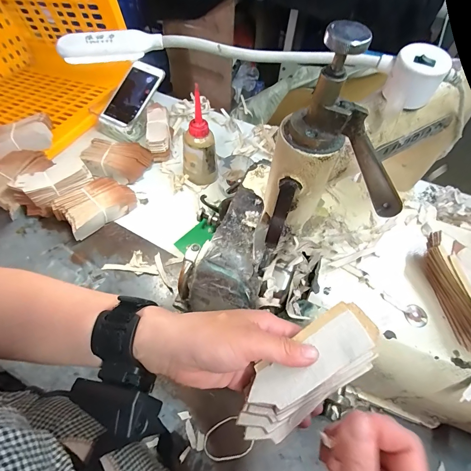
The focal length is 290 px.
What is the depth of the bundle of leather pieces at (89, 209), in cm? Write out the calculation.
Opposite edges: (66, 221), (127, 186)
Actual size ~ 12.1 cm
Size in pixels = sqrt((127 - 66)**2 + (221 - 186)**2) = 70 px
Distance = focal length * actual size / size in pixels = 290 * 12.1 / 70 = 50.1 cm
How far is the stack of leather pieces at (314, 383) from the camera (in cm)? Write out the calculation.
Opposite edges: (238, 425), (369, 318)
Actual size ~ 13.1 cm
Size in pixels = sqrt((369 - 238)**2 + (425 - 318)**2) = 169 px
Distance = focal length * actual size / size in pixels = 290 * 13.1 / 169 = 22.5 cm
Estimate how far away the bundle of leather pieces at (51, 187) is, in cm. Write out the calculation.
Opposite edges: (27, 197), (81, 160)
Actual size ~ 10.8 cm
Size in pixels = sqrt((81 - 27)**2 + (197 - 160)**2) = 65 px
Distance = focal length * actual size / size in pixels = 290 * 10.8 / 65 = 48.2 cm
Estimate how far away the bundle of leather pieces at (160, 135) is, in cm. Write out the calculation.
Opposite edges: (159, 103), (156, 162)
Actual size ~ 11.6 cm
Size in pixels = sqrt((159 - 156)**2 + (162 - 103)**2) = 59 px
Distance = focal length * actual size / size in pixels = 290 * 11.6 / 59 = 57.0 cm
